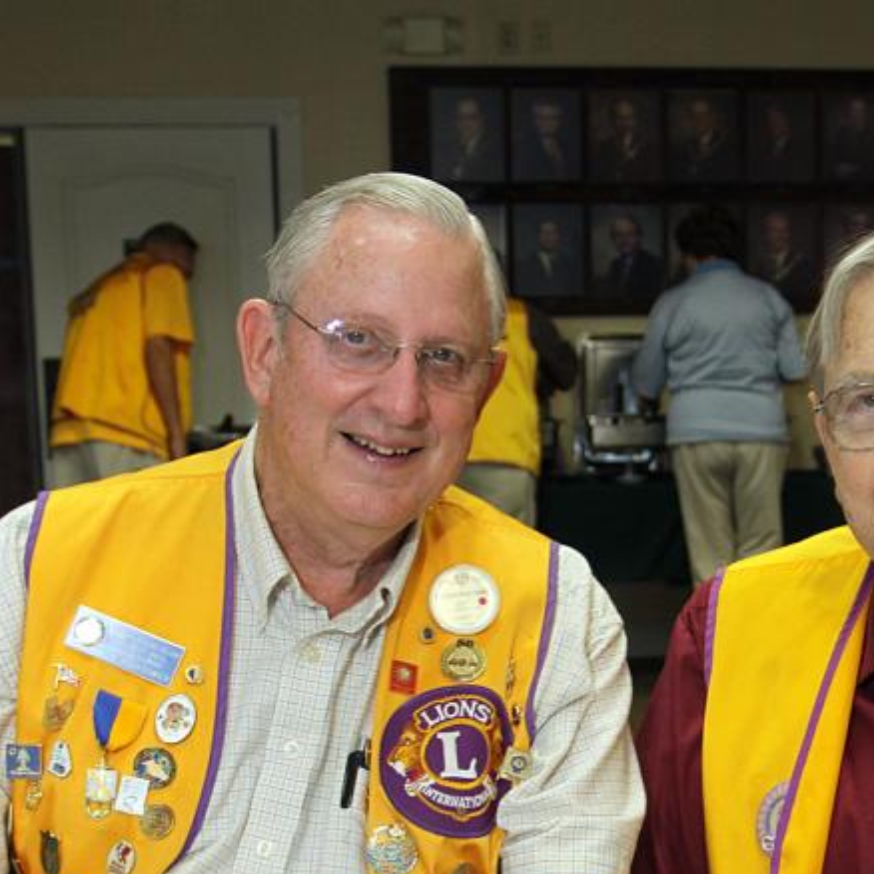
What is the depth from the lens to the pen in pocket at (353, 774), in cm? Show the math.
Edges: (359, 747), (350, 808)
Actual span across the view ≈ 6.2 cm
Span in the image = √((359 − 350)² + (808 − 747)²) = 62 px
Focal length ≈ 1660 px
Depth = focal length × actual span ÷ span in the image = 1660 × 6.2 ÷ 62 = 166.0 cm
